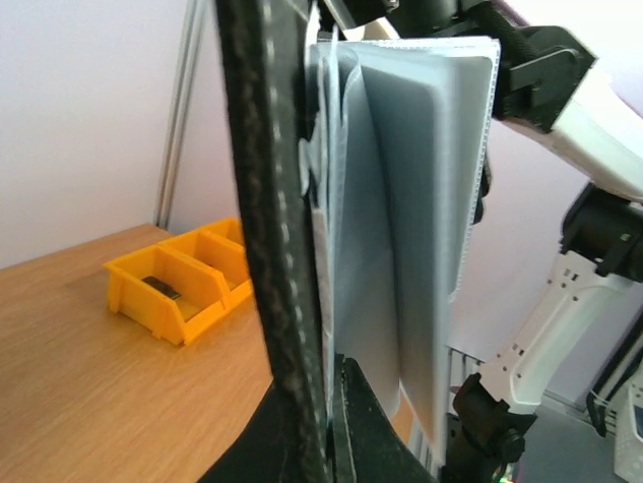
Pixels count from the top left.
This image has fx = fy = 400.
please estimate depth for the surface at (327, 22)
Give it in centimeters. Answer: 17.3 cm
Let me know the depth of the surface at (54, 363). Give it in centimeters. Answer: 51.2 cm
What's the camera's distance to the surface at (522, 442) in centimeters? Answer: 48.5 cm
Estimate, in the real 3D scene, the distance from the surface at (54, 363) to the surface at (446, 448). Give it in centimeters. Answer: 53.9 cm
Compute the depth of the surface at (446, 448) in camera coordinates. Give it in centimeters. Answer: 54.9 cm
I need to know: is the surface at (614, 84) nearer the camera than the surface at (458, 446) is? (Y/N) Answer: N
